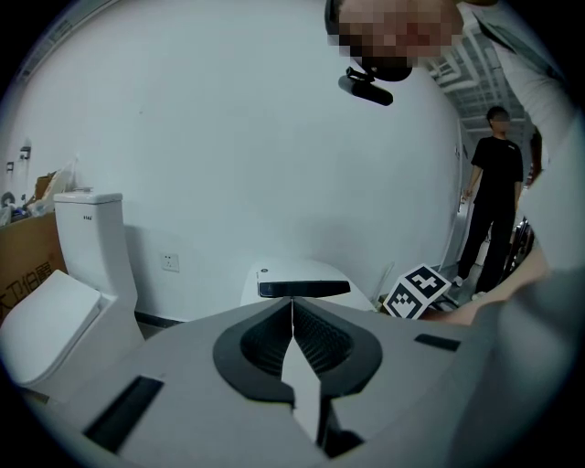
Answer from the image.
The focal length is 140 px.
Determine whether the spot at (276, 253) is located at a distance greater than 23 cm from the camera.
Yes.

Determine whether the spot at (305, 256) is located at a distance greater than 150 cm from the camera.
No.

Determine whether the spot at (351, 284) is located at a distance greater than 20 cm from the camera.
Yes.

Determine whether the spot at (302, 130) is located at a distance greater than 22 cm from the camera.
Yes.

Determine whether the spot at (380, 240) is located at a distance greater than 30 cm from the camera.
Yes.

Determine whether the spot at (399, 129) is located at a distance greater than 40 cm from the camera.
Yes.

